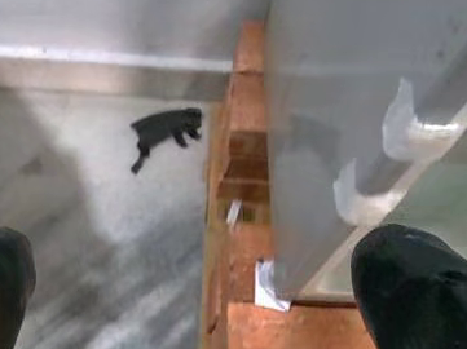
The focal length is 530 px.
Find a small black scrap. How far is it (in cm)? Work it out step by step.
Location: (170, 123)
Endpoints: (137, 146), (201, 111)
Size in the image = √((201 - 137)² + (146 - 111)²) = 73 px
Real size ≈ 12.8 cm
Distance = focal length · real size / size in the image = 530 · 12.8 / 73 = 92.9 cm
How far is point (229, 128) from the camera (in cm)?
70.2
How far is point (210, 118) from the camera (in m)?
0.913
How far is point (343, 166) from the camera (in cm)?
35.9
